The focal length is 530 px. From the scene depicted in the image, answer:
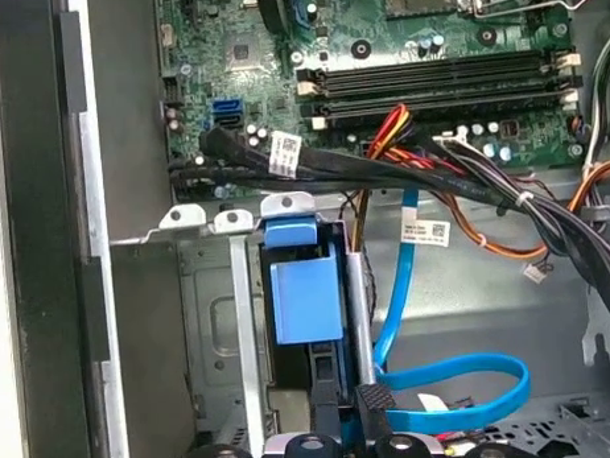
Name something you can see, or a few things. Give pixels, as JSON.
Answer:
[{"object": "flat blue cable", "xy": [466, 419]}]

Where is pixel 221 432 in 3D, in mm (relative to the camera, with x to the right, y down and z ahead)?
(-50, 121, 317)

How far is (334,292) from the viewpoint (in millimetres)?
169

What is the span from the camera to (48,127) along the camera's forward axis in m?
0.15

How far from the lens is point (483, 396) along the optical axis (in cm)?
32.2

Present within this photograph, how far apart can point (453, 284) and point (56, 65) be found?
250 millimetres

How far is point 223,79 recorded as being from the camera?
1.016 feet

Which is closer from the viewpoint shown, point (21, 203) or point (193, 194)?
point (21, 203)

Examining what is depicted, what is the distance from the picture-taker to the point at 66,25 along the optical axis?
159 mm

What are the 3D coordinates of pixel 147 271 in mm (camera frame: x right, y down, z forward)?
(-78, 21, 261)

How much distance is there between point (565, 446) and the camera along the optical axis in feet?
0.90

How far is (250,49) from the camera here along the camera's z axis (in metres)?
0.31

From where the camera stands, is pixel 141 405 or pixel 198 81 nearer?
pixel 141 405

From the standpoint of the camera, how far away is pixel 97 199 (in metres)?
0.16

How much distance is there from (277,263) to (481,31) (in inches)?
8.53

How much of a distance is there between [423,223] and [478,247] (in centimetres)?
7.4

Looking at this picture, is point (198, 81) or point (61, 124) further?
point (198, 81)

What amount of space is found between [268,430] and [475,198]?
14.7cm
